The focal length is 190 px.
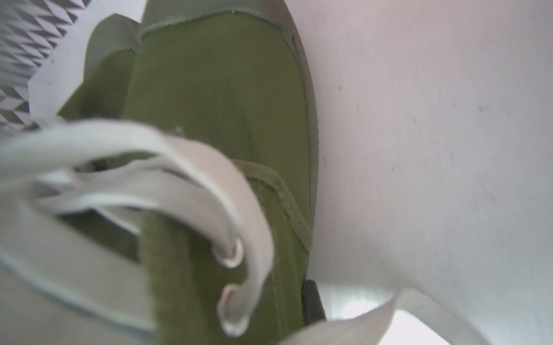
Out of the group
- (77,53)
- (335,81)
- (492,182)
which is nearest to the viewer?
(492,182)

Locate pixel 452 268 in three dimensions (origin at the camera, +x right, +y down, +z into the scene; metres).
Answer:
(0.077, 0.039, 0.087)

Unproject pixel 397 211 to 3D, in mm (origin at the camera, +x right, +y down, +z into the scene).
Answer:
(57, 16, 95)

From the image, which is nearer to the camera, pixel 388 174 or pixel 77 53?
pixel 388 174

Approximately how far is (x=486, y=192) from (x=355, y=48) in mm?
88

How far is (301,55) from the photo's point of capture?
0.105m

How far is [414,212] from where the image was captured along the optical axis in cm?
9.3

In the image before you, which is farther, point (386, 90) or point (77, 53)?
point (77, 53)

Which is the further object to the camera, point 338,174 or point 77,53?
point 77,53

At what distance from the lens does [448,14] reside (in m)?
0.087

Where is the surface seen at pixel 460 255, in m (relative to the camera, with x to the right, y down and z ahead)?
(0.079, 0.032, 0.086)

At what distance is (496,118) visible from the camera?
0.263 feet

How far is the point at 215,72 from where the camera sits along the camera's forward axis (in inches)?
3.35

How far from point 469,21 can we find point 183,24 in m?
0.129

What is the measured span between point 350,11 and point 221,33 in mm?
71

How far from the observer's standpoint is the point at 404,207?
0.309ft

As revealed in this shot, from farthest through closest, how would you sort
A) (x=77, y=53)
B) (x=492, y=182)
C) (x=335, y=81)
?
1. (x=77, y=53)
2. (x=335, y=81)
3. (x=492, y=182)

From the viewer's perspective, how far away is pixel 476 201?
8.3cm

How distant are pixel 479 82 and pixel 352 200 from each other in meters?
0.071

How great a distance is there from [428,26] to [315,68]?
54 millimetres

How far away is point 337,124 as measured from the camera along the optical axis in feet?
0.355

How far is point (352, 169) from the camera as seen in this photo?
0.104m
